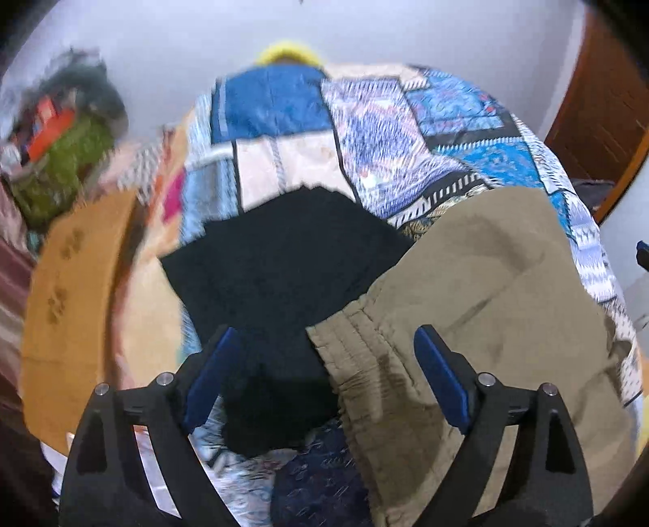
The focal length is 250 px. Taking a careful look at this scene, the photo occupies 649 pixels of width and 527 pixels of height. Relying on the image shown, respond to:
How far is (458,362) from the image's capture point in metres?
0.075

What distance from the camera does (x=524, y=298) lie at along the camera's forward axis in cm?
13.5

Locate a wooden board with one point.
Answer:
(69, 292)

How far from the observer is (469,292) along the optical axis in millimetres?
158

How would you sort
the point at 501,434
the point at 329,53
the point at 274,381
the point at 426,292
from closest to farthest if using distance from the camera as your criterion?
the point at 501,434
the point at 426,292
the point at 274,381
the point at 329,53

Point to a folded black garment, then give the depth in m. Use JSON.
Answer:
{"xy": [284, 268], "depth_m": 0.266}

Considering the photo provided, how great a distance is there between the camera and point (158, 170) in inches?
18.79

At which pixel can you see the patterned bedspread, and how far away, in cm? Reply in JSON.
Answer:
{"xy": [365, 134], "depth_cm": 38.2}

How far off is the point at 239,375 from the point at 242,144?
0.323m

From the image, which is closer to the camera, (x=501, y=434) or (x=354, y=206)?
(x=501, y=434)

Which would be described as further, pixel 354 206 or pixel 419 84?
pixel 419 84

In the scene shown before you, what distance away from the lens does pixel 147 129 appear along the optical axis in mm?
941

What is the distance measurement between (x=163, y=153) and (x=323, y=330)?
23.84 inches

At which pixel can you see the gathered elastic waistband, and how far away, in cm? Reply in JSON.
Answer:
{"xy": [353, 345], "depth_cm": 18.6}

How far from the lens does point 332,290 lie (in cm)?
25.0

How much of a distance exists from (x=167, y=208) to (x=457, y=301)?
1.254 ft

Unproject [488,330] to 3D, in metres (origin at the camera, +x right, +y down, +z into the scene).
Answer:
(0.110, 0.046, 0.137)

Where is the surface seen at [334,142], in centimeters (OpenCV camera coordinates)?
(1.5, -19.5, 37.3)

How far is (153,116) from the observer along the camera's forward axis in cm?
90.0

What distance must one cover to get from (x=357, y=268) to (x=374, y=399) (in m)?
0.143

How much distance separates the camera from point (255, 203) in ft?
1.039

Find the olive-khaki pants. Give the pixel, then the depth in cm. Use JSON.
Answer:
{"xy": [487, 308], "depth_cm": 14.5}
